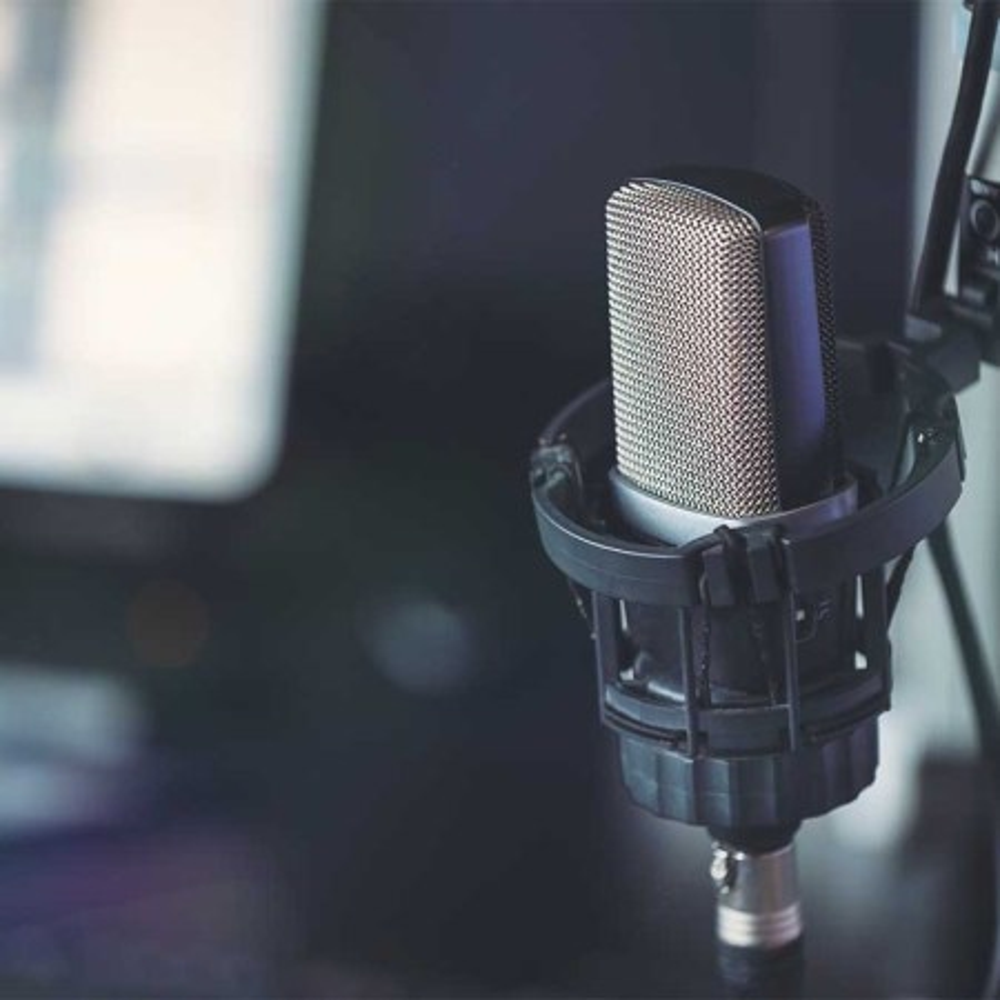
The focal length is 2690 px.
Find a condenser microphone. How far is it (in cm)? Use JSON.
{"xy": [738, 534], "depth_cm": 59.8}
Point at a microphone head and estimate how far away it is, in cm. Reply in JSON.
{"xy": [723, 345], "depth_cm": 59.7}
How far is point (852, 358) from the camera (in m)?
0.667
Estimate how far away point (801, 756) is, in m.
0.636
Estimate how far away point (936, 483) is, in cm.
60.6
